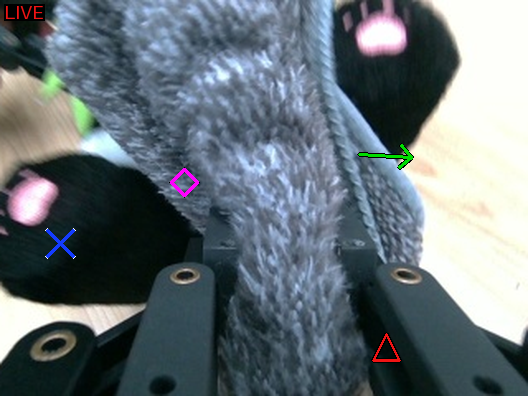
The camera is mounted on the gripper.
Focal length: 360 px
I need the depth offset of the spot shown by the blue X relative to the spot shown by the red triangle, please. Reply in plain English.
Along the optical axis, the spot shown by the blue X is offset behind the spot shown by the red triangle by 4.3 cm.

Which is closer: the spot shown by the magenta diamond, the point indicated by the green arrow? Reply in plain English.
The spot shown by the magenta diamond and the point indicated by the green arrow differ in depth, and the closer of them is the spot shown by the magenta diamond.

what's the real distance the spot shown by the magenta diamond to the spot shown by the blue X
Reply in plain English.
The 3D distance between the spot shown by the magenta diamond and the spot shown by the blue X comes to 4.8 cm.

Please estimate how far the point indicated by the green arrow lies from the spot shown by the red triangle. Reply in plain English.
Between the point indicated by the green arrow and the spot shown by the red triangle, the distance is 18.0 cm.

